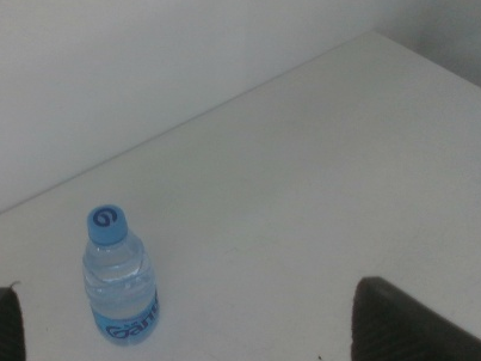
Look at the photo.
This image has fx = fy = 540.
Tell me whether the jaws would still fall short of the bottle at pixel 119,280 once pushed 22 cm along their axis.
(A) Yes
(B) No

(A)

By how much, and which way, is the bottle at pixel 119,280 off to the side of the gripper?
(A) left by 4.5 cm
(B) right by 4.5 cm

(A)

